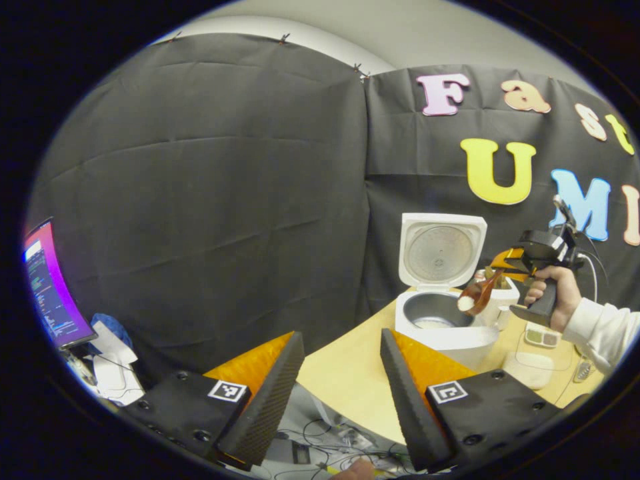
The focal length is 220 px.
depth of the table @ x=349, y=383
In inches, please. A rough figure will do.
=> Approx. 18 inches.
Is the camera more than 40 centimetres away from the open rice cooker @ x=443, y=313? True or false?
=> True.
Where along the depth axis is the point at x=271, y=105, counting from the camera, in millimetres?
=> Approx. 707 millimetres.
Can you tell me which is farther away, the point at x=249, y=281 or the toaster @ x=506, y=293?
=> The point at x=249, y=281.
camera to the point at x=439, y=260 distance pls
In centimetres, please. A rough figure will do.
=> Approx. 59 centimetres.
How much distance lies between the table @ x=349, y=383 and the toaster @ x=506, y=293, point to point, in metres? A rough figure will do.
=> Approx. 0.60 metres.
